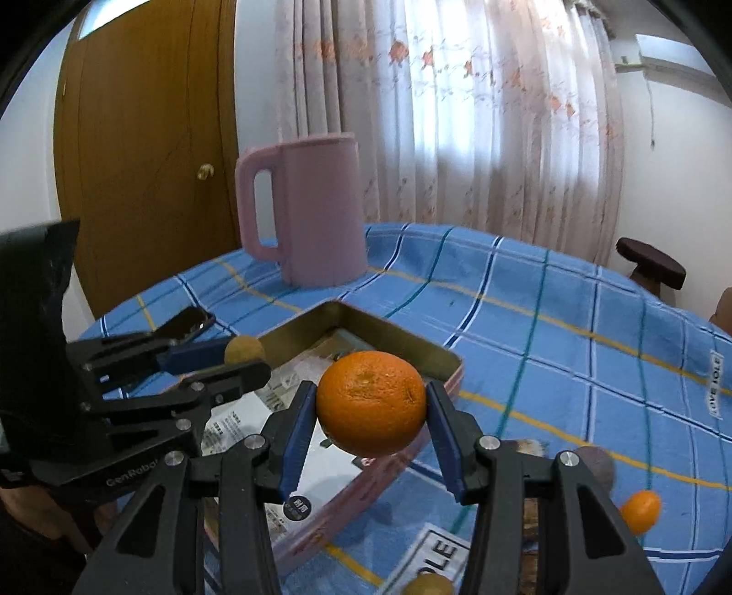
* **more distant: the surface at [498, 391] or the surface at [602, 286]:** the surface at [602, 286]
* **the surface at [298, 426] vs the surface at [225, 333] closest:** the surface at [298, 426]
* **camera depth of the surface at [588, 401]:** 19.0 cm
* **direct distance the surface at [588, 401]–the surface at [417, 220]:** 101.5 cm
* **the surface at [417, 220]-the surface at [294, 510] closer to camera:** the surface at [294, 510]
